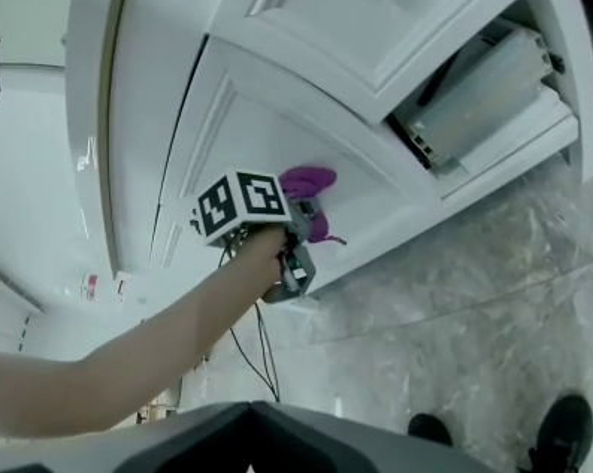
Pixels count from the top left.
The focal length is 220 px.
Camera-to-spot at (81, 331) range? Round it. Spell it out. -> Two hundred fifty centimetres.
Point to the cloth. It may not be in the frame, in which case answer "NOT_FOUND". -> (309, 184)
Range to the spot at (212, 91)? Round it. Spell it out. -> Twenty-four centimetres.
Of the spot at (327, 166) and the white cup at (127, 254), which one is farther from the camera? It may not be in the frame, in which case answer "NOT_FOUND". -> NOT_FOUND
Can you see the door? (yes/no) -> Yes.
